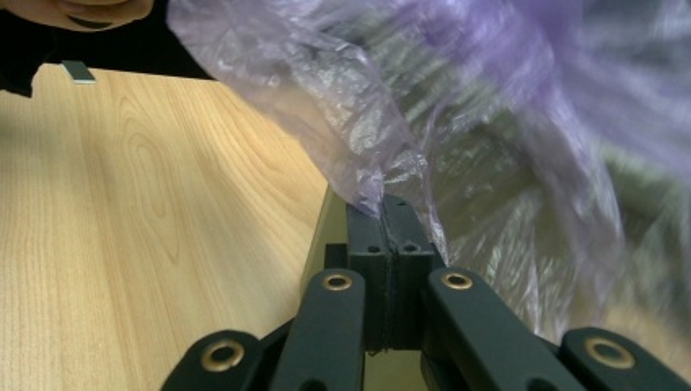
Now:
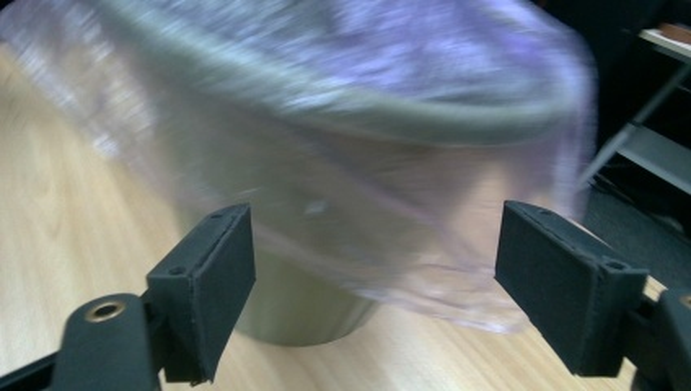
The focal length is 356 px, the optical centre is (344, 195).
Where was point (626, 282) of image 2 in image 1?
on the gripper
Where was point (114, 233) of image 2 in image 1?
[229, 267]
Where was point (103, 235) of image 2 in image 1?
[219, 267]
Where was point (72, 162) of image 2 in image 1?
[183, 188]
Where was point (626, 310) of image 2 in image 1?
on the gripper
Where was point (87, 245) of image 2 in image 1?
[205, 276]
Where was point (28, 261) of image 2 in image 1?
[154, 285]
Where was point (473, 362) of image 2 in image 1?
out of view
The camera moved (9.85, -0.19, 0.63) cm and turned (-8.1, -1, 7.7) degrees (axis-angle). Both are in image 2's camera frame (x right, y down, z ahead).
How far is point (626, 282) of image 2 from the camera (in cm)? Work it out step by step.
Match in image 1: it moves with the camera, so can't triangulate
Estimated depth ~ 6.3 cm
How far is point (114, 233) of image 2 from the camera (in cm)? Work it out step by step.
Match in image 1: (229, 267)
Lens distortion: small
With the camera's turn undone = (229, 267) rotated by (8.1, 1, -7.7) degrees = (245, 230)
Disparity in x = 245 - 114 = 131 px
Pixels from centre = 245 - 344 = -99 px
Depth = (focal length * move right - pixels from centre * move ahead) / disparity = (356 * 9.85 - (-99) * 0.63) / 131 = (3506.6 - (-62.37)) / 131 = 3568.97 / 131 = 27.2 cm
